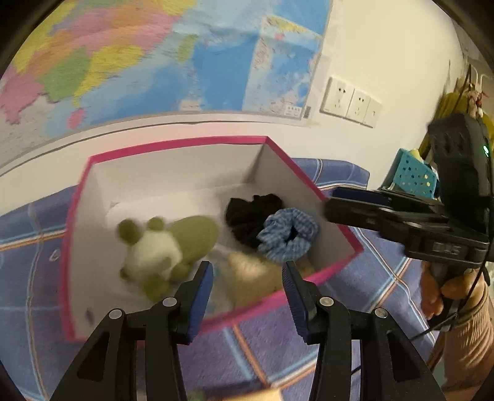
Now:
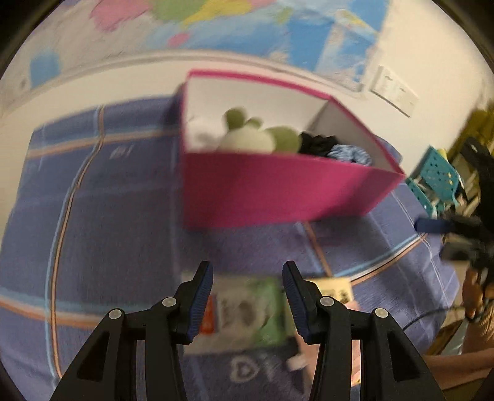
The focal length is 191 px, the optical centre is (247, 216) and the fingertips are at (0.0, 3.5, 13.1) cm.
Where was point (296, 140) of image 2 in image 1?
[213, 227]
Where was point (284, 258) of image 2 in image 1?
[210, 372]
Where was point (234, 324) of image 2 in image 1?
out of view
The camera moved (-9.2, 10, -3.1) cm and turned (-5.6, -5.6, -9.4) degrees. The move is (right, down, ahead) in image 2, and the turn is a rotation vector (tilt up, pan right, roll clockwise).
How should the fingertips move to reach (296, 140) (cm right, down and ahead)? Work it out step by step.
In image 1: (213, 227)
Lens distortion: too large to triangulate
Depth by eye ≈ 25.5 cm
Right of the camera ≈ 7.0 cm
Down from the camera ≈ -11.1 cm
Offset = (right, down, depth) - fingertips = (7.0, -11.1, 25.5) - (0.0, 3.5, 13.1) = (7.0, -14.6, 12.4) cm
If I closed now, would that point be between the fingertips? no
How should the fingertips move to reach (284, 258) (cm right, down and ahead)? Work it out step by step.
In image 1: (210, 372)
Lens distortion: too large to triangulate
Depth by eye ≈ 20.5 cm
Right of the camera ≈ 4.1 cm
Down from the camera ≈ 4.7 cm
Offset = (right, down, depth) - fingertips = (4.1, 4.7, 20.5) - (0.0, 3.5, 13.1) = (4.1, 1.2, 7.4) cm
If I closed now, would that point be between the fingertips? no
